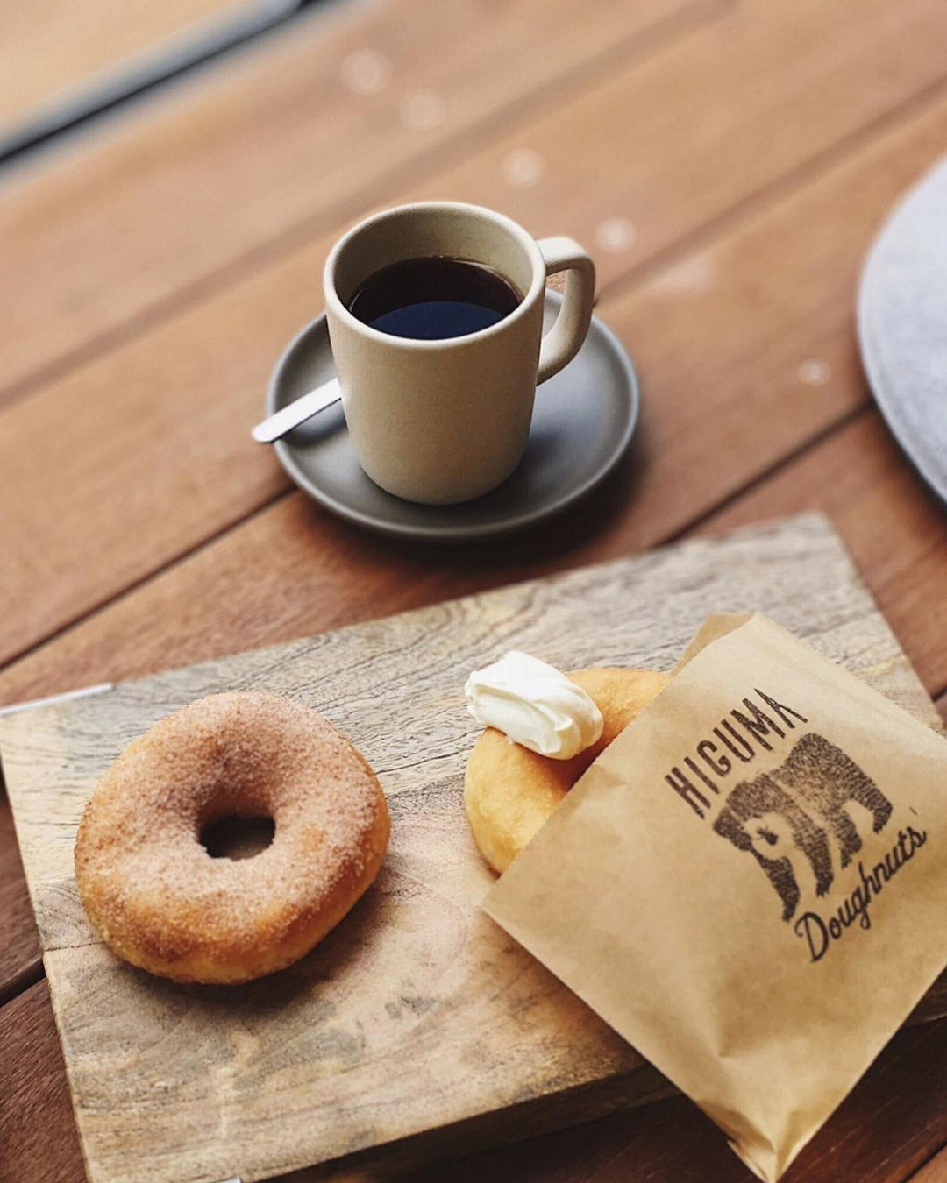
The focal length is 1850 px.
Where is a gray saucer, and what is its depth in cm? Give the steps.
Pixel: (540, 477)
Endpoints: (277, 456), (632, 431)
Apparent size = sqrt((632 - 277)^2 + (456 - 431)^2) = 356 px
Actual size: about 14.1 cm
Distance = focal length * actual size / apparent size = 1850 * 14.1 / 356 = 73.3 cm
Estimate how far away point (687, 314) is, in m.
0.80
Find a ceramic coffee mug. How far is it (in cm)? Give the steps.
Pixel: (450, 378)
Endpoints: (412, 499), (487, 210)
Apparent size = sqrt((487 - 412)^2 + (499 - 210)^2) = 299 px
Actual size: about 11.0 cm
Distance = focal length * actual size / apparent size = 1850 * 11.0 / 299 = 68.1 cm
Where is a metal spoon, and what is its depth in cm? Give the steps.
Pixel: (296, 412)
Endpoints: (254, 439), (338, 386)
Apparent size = sqrt((338 - 254)^2 + (439 - 386)^2) = 99 px
Actual size: about 3.9 cm
Distance = focal length * actual size / apparent size = 1850 * 3.9 / 99 = 72.9 cm
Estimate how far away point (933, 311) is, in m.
0.77
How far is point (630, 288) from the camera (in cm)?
81.3
